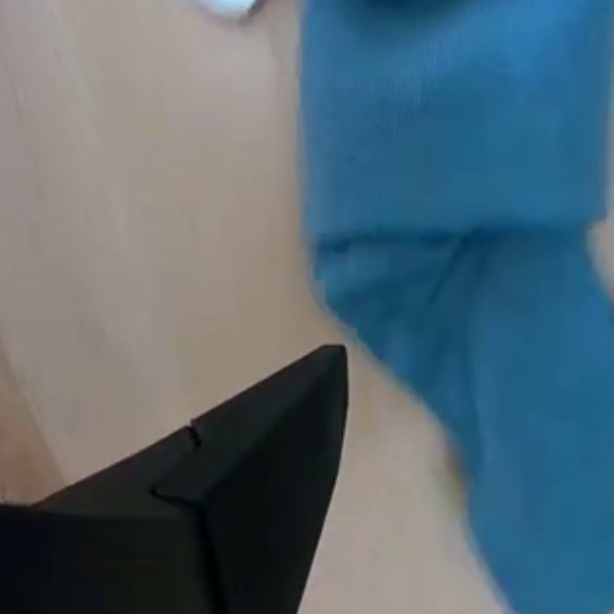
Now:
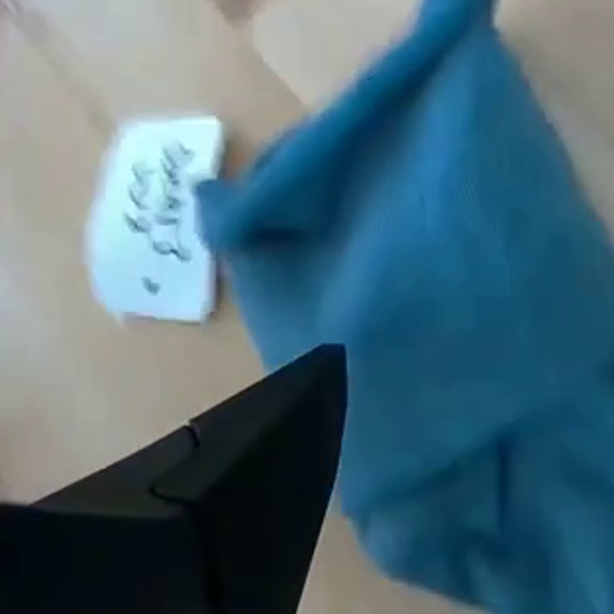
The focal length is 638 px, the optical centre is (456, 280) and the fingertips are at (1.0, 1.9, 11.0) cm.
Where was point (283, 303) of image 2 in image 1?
[350, 47]
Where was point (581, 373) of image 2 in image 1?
[542, 219]
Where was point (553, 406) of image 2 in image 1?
[513, 229]
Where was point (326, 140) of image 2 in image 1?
out of view
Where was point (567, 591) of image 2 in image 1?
[454, 372]
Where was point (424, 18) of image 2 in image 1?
out of view
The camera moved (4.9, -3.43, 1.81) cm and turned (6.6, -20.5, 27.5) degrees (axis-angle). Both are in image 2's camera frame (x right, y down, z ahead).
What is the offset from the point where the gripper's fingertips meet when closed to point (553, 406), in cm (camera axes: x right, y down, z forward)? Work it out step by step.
Match in image 1: (513, 229)
Lens distortion: small
Corrected for the turn = (513, 229) rotated by (-6.6, 20.5, -27.5) degrees = (735, 219)
Disparity in y = 219 - 406 = -187 px
Pixels from centre = 219 - 280 = -61 px
Depth = (focal length * move down - pixels from centre * move ahead) / disparity = (638 * (-3.43) - (-61) * 1.81) / (-187) = (-2188.34 - (-110.41)) / (-187) = -2077.93 / (-187) = 11.1 cm
Right of the camera = (x - centre x) * depth / focal length = (553 - 456) * 11.1 / 638 = 1.7 cm
Down from the camera = (y - centre y) * depth / focal length = (406 - 280) * 11.1 / 638 = 2.2 cm
From the fingertips = (right, down, depth) - fingertips = (1.7, 2.2, 11.1) - (1.0, 1.9, 11.0) = (0.7, 0.3, 0.1) cm
Would closing now pinch that exact spot? yes
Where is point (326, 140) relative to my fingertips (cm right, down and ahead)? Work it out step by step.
Match in image 1: out of view, so can't triangulate
Depth ≈ 12.7 cm
Right of the camera = (x - centre x) * depth / focal length = (326 - 456) * 12.7 / 638 = -2.6 cm
Down from the camera = (y - centre y) * depth / focal length = (140 - 280) * 12.7 / 638 = -2.8 cm
From the fingertips = (right, down, depth) - fingertips = (-2.6, -2.8, 12.7) - (1.0, 1.9, 11.0) = (-3.6, -4.7, 1.7) cm
Would closing now pinch that exact spot? no
